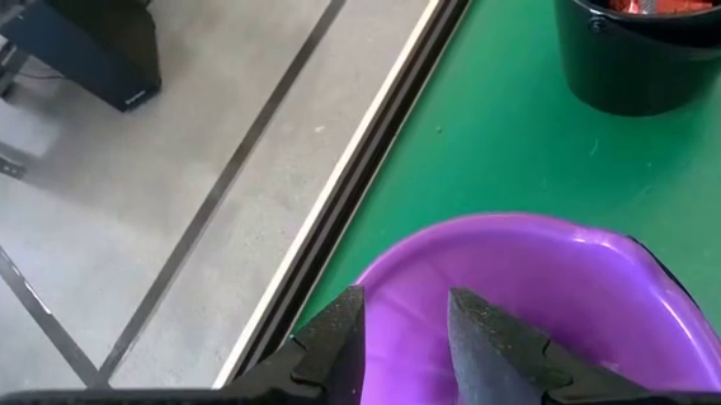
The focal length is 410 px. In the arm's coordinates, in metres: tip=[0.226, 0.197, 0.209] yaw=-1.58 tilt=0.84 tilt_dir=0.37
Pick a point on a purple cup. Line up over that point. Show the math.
Purple cup: at (570, 292)
Spot straight below the gripper: (501, 371)
Gap right in the picture ≈ 0.048 m
Gap up in the picture ≈ 0.029 m
Picture right, in the arm's axes = (cos(yaw), sin(yaw)) = (cos(-1.58), sin(-1.58)) = (-0.009, -1.000)
Picture up, in the arm's axes = (-sin(yaw), cos(yaw)) = (1.000, -0.009)
Move = gap right × picture right + gap up × picture up = 0.048 × (-0.009, -1.000) + 0.029 × (1.000, -0.009) = (0.029, -0.048) m
Goal = tip + move = (0.226, 0.197) + (0.029, -0.048) = (0.255, 0.149) m
Length of the move = √(0.029² + (-0.048)²) = 0.056 m
Lined up before moving (within 0.02 m)? 0.056 ≥ 0.02, so no
